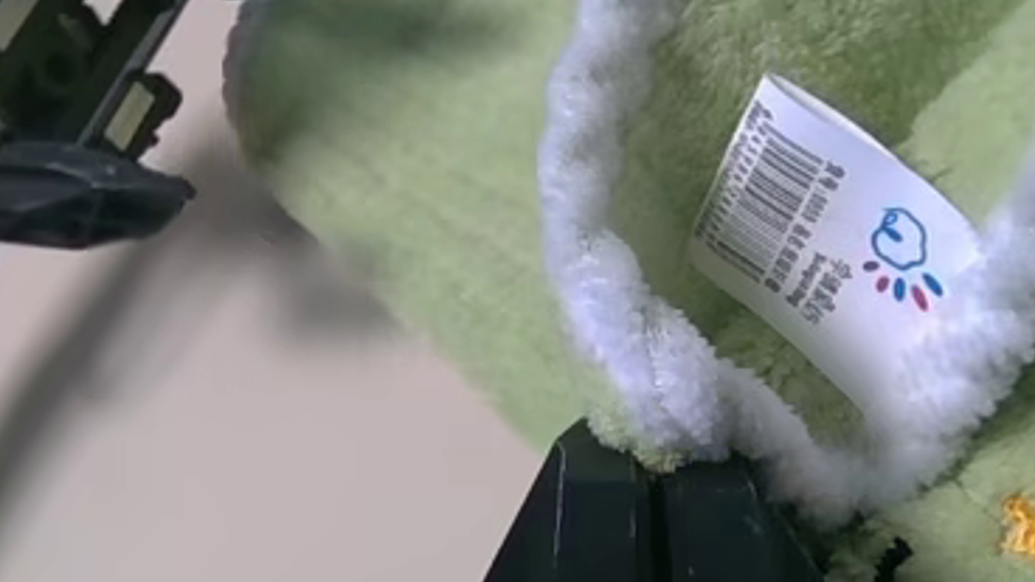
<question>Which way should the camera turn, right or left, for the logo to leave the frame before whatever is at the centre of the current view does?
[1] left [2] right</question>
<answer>[1] left</answer>
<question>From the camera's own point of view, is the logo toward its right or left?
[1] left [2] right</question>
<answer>[2] right</answer>
